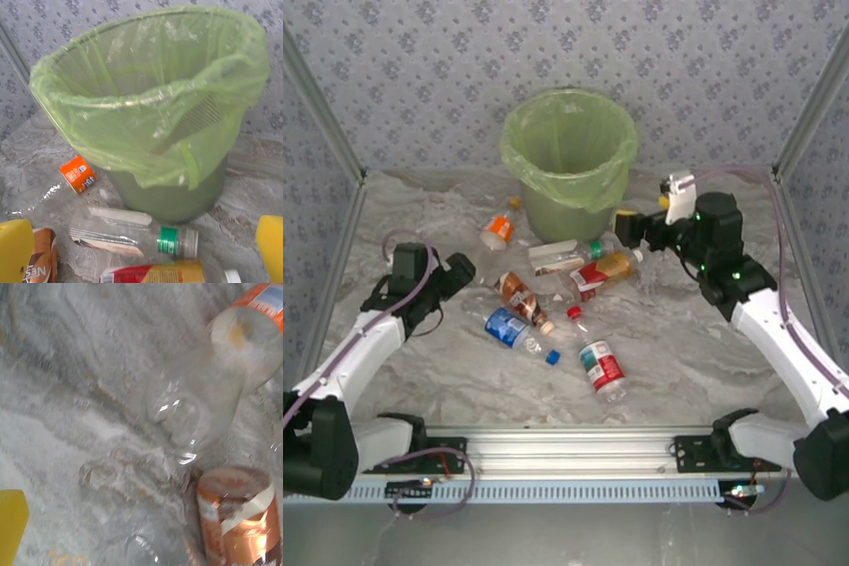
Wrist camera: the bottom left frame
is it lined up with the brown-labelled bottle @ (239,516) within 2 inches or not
No.
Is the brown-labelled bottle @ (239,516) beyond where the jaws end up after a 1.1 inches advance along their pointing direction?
Yes.
